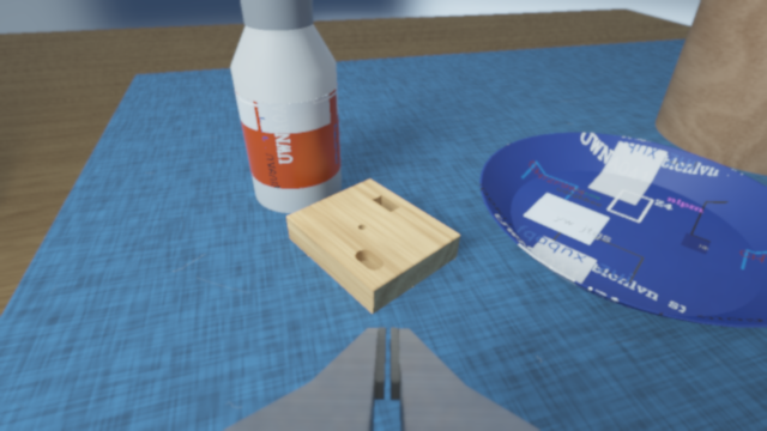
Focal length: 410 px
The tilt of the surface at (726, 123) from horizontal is 87°.
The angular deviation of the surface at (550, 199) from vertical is 90°.
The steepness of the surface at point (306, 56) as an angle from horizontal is 61°.
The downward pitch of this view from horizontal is 37°.
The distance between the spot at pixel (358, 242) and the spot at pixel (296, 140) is 0.057 meters.
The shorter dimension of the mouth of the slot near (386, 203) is 0.007 meters.
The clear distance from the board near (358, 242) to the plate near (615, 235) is 0.016 meters.
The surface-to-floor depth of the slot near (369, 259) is 0.007 meters.
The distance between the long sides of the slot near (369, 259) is 0.008 meters.
